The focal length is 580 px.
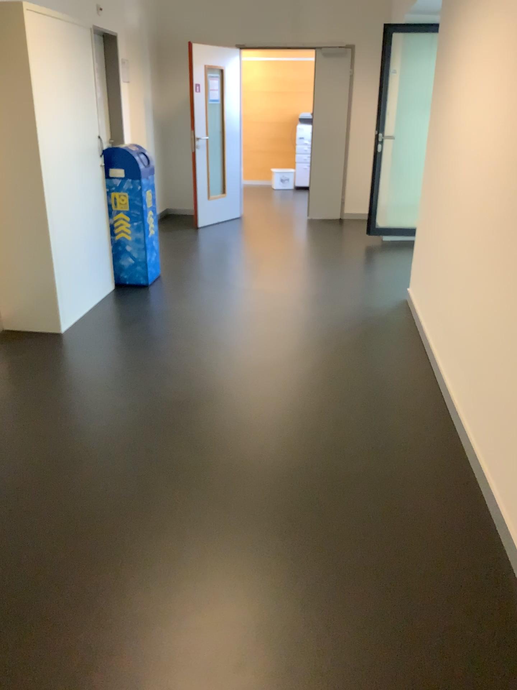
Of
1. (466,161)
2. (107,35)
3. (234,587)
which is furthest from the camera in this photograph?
(107,35)

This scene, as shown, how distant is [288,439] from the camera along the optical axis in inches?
103

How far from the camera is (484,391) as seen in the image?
2352 millimetres

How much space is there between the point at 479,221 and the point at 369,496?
1.29 metres

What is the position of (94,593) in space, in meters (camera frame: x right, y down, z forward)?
(-0.50, 0.78, 1.78)

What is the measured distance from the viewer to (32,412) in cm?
281

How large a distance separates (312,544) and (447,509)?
0.55m

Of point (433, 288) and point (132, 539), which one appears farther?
point (433, 288)

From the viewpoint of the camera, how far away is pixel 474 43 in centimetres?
283

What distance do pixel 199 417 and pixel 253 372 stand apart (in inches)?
22.2

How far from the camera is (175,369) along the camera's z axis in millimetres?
3283

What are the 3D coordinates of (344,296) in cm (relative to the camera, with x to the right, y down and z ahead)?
(67, -31, 447)

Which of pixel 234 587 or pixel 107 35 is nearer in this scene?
pixel 234 587

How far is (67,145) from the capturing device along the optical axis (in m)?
3.73

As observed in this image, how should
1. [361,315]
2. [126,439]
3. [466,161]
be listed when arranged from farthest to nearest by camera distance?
[361,315]
[466,161]
[126,439]

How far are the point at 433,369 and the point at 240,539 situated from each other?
1.71 m

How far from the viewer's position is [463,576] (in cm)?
185

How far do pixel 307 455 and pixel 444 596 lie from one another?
844 mm

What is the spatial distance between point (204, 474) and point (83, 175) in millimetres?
2579

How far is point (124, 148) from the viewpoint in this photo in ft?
15.0

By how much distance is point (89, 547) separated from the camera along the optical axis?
77.0 inches

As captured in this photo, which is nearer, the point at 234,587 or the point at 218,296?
the point at 234,587

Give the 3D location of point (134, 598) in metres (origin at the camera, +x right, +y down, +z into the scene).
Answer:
(-0.37, 0.79, 1.76)
